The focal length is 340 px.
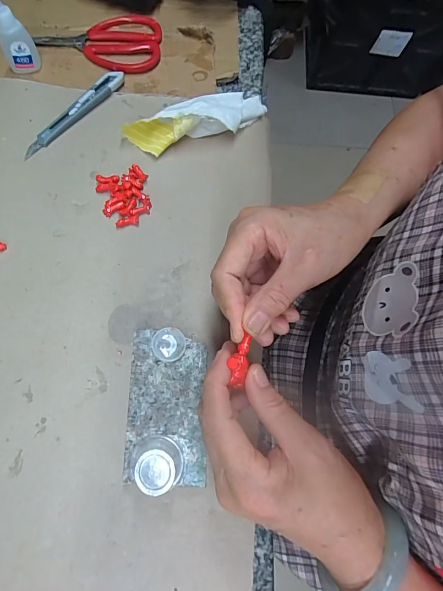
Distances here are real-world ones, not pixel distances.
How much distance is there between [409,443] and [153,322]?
195 mm

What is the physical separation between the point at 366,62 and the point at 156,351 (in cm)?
153.6

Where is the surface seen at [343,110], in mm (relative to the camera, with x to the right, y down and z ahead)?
(476, -753, 1450)

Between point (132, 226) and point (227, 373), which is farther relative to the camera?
point (132, 226)

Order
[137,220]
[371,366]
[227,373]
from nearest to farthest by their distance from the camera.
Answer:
[227,373], [371,366], [137,220]

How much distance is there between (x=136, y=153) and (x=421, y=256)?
268 mm

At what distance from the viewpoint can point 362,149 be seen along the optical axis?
138.8 cm

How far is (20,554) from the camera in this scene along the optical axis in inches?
8.98

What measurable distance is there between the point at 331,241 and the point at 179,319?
142 mm

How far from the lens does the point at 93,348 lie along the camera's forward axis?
0.926 feet

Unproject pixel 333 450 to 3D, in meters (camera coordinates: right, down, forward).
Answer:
(0.061, 0.088, 0.208)

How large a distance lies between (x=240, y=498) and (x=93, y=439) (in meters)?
0.133

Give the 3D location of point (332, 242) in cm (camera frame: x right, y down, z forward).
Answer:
(6.7, -3.4, 22.6)

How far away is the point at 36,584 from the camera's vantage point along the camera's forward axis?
0.226 metres

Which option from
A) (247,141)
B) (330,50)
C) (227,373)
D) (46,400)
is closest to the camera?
(227,373)

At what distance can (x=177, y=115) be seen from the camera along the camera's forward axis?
32.7 centimetres

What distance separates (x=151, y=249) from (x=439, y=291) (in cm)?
22.0

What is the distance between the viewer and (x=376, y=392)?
9.10 inches

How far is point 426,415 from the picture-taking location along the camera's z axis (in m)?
0.204

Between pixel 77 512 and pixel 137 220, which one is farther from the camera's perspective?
pixel 137 220

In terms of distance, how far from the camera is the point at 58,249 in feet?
1.002

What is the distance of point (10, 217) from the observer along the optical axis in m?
0.304

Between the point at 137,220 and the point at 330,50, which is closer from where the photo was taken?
the point at 137,220
